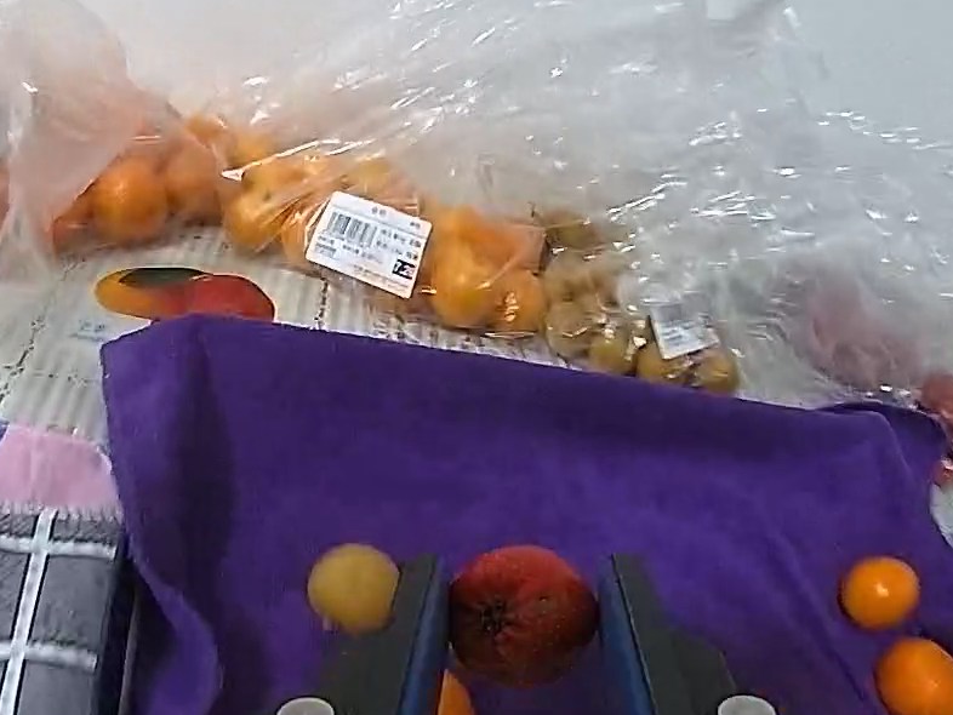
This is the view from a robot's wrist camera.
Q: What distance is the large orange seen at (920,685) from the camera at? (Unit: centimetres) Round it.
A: approx. 24 cm
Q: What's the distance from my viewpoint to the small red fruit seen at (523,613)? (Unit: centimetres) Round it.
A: approx. 11 cm
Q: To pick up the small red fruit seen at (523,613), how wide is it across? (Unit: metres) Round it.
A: approx. 0.02 m
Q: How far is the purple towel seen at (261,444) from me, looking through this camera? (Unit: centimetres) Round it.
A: approx. 25 cm
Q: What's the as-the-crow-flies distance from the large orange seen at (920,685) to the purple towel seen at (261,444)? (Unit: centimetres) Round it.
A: approx. 26 cm
